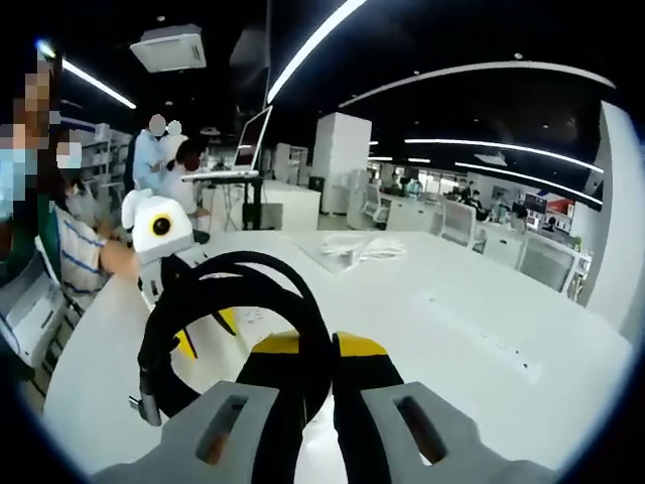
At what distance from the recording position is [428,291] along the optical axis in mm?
407

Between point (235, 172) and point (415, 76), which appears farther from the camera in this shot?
point (415, 76)

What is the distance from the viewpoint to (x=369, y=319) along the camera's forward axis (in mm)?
303

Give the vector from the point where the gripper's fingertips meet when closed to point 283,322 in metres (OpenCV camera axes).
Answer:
(-0.062, 0.054, 0.146)

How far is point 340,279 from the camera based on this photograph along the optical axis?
41.9 centimetres

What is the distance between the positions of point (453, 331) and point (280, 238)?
504 millimetres

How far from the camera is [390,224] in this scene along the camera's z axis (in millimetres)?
3017

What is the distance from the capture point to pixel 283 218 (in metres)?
2.176

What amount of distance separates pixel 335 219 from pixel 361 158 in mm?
1571

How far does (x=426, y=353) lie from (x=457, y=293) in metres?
0.247

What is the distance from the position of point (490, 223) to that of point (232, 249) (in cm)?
295.6

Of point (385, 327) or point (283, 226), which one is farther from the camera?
point (283, 226)

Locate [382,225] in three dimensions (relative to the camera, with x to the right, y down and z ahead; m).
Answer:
(1.003, -0.268, 3.393)

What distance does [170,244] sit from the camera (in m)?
0.202

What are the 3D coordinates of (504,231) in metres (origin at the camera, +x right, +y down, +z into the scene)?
(2.110, -0.119, 1.786)

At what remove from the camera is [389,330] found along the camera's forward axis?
0.279 meters

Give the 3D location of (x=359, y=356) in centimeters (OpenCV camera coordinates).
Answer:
(1.7, 5.0, 8.3)

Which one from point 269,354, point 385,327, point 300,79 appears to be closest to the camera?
point 269,354

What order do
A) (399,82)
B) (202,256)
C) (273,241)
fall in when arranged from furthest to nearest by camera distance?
(399,82) > (273,241) > (202,256)

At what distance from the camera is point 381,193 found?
3582 mm

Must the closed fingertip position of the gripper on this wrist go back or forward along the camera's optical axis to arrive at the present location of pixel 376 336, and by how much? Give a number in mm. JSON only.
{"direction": "forward", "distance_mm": 137}

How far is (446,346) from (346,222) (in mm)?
4095

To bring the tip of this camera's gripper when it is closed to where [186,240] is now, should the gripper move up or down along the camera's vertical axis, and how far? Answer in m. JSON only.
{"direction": "up", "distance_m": 0.057}

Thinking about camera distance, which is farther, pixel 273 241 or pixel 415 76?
pixel 415 76

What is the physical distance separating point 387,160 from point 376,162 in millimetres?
307

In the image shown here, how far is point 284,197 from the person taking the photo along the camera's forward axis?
2113 mm

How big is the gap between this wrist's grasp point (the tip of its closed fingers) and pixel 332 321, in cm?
17.1
